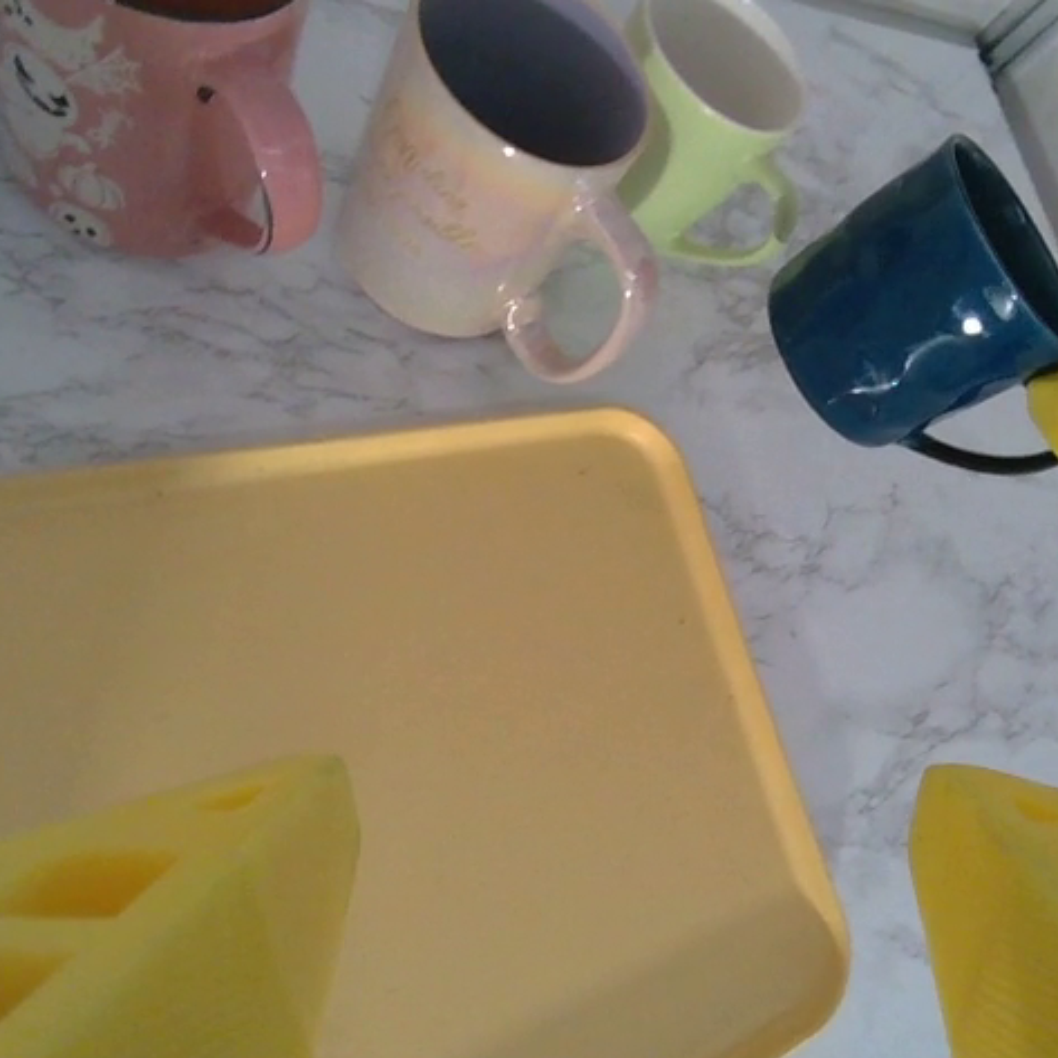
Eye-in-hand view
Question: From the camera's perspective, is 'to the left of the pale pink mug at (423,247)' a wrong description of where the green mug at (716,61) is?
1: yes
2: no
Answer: 1: yes

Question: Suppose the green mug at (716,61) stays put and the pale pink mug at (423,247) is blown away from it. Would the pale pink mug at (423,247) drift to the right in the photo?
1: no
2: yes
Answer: 1: no

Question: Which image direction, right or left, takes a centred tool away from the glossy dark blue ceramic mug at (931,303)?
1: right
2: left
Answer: 2: left

